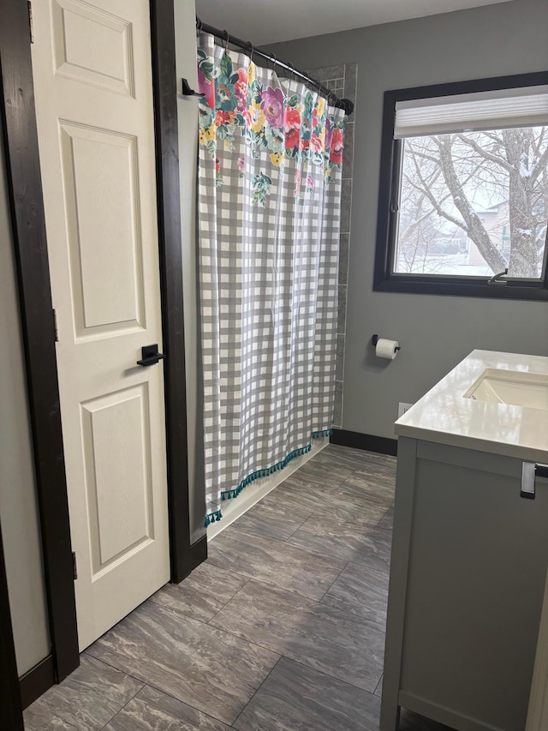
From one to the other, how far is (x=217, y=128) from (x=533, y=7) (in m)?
1.79

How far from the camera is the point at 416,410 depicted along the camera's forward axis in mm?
1513

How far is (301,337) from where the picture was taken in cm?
300

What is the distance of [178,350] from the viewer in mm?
2025

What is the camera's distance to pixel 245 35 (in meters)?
3.21

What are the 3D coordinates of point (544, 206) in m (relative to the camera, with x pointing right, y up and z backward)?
(1.42, 0.84, -2.84)

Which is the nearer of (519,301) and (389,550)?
(389,550)

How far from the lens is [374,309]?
11.0 ft

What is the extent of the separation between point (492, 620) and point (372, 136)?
2694 mm

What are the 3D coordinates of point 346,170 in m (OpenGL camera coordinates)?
(0.44, 1.19, -3.28)

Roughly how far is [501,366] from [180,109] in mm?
1588

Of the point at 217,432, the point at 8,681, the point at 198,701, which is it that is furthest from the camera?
the point at 217,432

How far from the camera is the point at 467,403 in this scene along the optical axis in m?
1.61

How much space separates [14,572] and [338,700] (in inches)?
40.5

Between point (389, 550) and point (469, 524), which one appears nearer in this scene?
point (469, 524)

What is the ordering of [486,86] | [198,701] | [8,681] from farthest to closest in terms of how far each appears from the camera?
[486,86], [198,701], [8,681]

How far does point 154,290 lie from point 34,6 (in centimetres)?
86

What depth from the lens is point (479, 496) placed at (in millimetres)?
1338

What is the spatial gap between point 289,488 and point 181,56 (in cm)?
213

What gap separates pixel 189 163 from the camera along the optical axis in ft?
6.56

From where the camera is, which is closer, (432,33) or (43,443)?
(43,443)

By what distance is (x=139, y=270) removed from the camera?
1.84m

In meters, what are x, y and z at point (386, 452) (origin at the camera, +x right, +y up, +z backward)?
(0.73, -0.56, -3.47)
